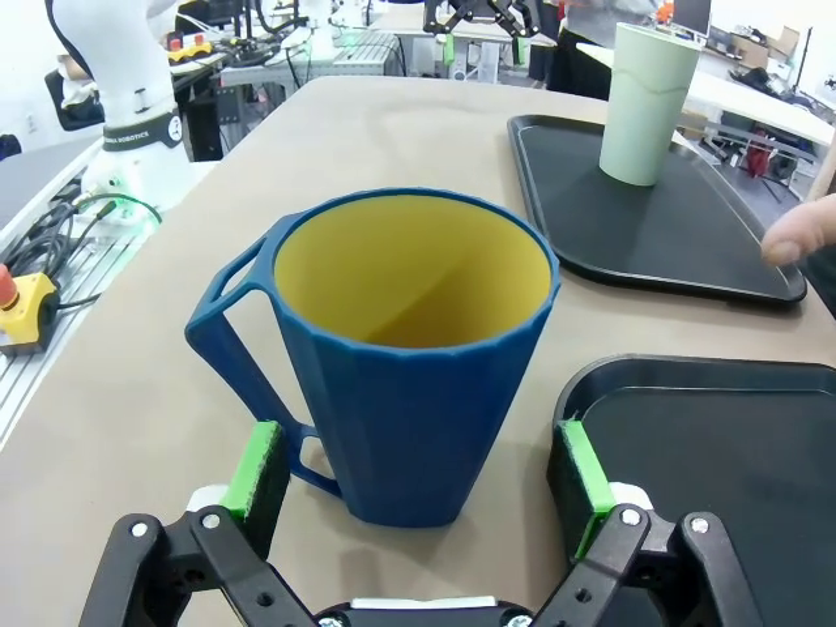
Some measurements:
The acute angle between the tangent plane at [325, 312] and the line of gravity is 2 degrees.
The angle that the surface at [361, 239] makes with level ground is 84 degrees.
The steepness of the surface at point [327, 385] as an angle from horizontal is 85 degrees.
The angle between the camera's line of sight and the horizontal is 41 degrees.
